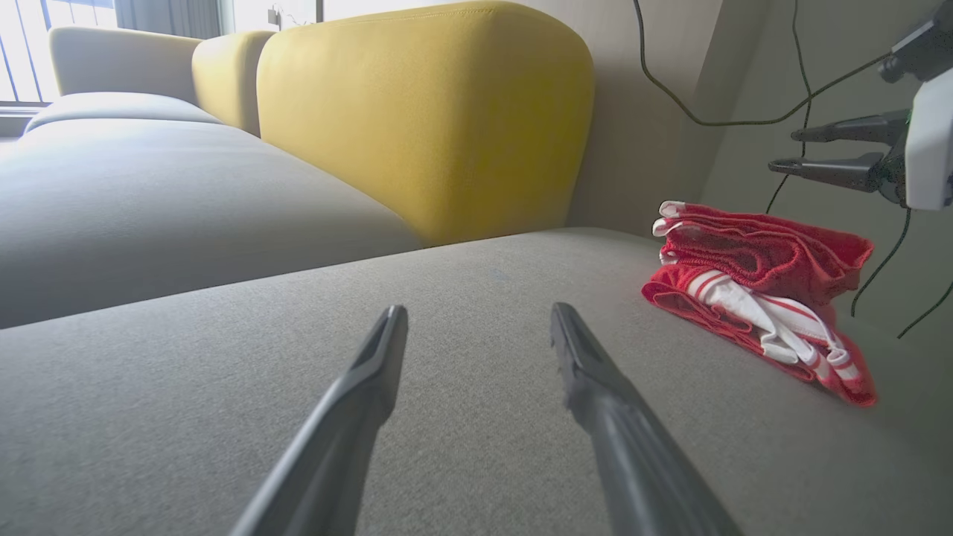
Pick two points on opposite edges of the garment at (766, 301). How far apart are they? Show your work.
Physical span ≈ 10.8 cm
Opposite edges: (755, 353), (785, 219)
Span in pixels = √((785 - 755)² + (353 - 219)²) = 137 px
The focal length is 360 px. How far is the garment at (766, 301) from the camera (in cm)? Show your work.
Distance = focal length · physical span / span in pixels = 360 · 10.8 / 137 = 28.4 cm
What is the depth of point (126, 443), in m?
0.144
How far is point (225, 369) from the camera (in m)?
0.190
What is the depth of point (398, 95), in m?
0.585
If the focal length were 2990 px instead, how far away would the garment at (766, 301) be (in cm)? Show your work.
Distance = focal length · physical span / span in pixels = 2990 · 10.8 / 137 = 235.7 cm
